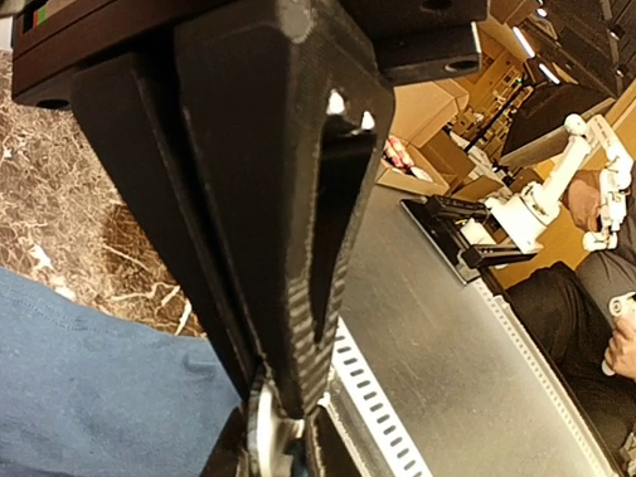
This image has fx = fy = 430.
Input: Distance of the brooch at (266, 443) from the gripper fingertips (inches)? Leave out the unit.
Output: 0.8
